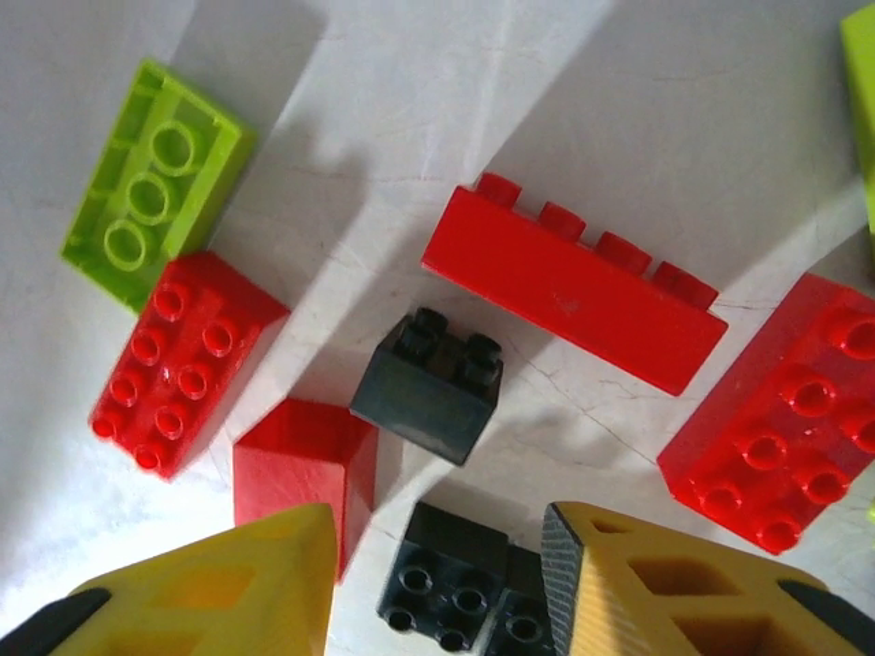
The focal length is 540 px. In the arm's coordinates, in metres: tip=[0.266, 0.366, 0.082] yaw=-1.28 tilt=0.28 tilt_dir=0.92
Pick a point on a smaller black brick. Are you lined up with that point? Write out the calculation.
Smaller black brick: at (429, 386)
Spot straight below the gripper: (464, 443)
Gap right in the picture ≈ -0.008 m
Gap up in the picture ≈ 0.014 m
Picture right, in the arm's axes = (cos(yaw), sin(yaw)) = (cos(-1.28), sin(-1.28)) = (0.287, -0.958)
Picture up, in the arm's axes = (-sin(yaw), cos(yaw)) = (0.958, 0.287)
Move = gap right * picture right + gap up * picture up = -0.008 * (0.287, -0.958) + 0.014 * (0.958, 0.287) = (0.011, 0.012) m
New position = tip + move = (0.266, 0.366) + (0.011, 0.012) = (0.277, 0.378) m
Length of the move = sqrt(0.011^2 + 0.012^2) = 0.016 m
Lined up (within 0.02 m)? 0.016 < 0.02, so yes
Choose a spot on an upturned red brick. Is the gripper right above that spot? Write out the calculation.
Upturned red brick: at (304, 465)
Spot straight below the gripper: (464, 443)
Gap right in the picture ≈ -0.041 m
Gap up in the picture ≈ -0.010 m
Picture right, in the arm's axes = (cos(yaw), sin(yaw)) = (cos(-1.28), sin(-1.28)) = (0.287, -0.958)
Picture up, in the arm's axes = (-sin(yaw), cos(yaw)) = (0.958, 0.287)
Move = gap right * picture right + gap up * picture up = -0.041 * (0.287, -0.958) + (-0.010) * (0.958, 0.287) = (-0.021, 0.036) m
New position = tip + move = (0.266, 0.366) + (-0.021, 0.036) = (0.245, 0.402) m
Length of the move = sqrt((-0.021)^2 + 0.036^2) = 0.042 m
Lined up (within 0.02 m)? 0.042 >= 0.02, so no
